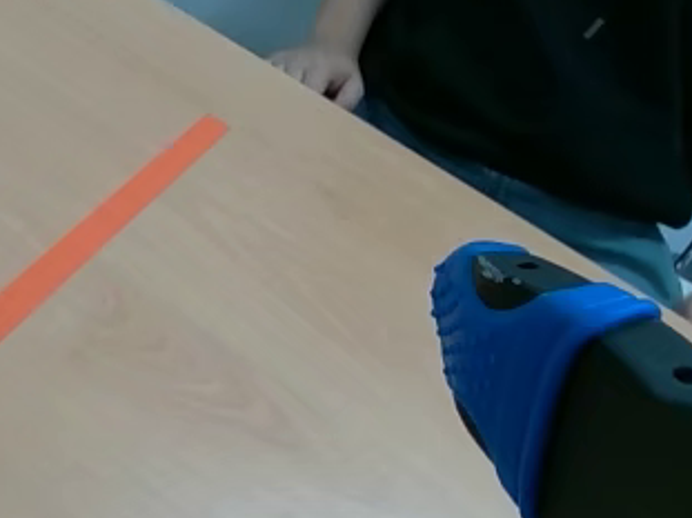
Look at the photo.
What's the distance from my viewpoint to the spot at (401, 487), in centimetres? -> The spot at (401, 487) sits about 45.3cm away.
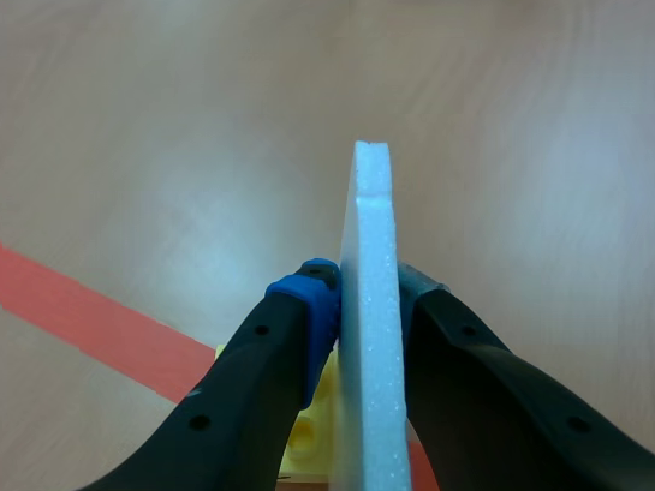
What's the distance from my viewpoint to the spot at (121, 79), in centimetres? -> The spot at (121, 79) sits about 23.1cm away.
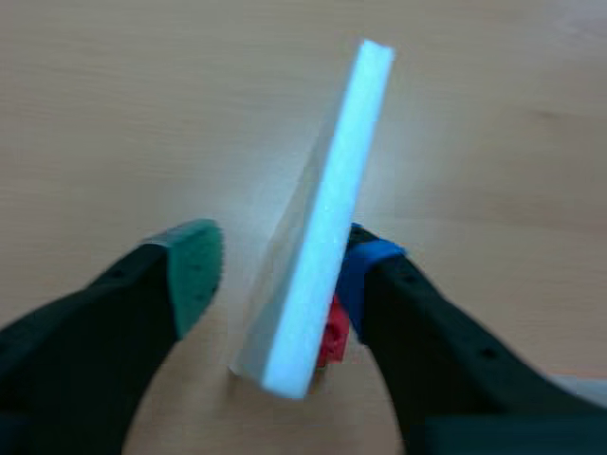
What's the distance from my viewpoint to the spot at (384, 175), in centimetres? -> The spot at (384, 175) sits about 18.7cm away.
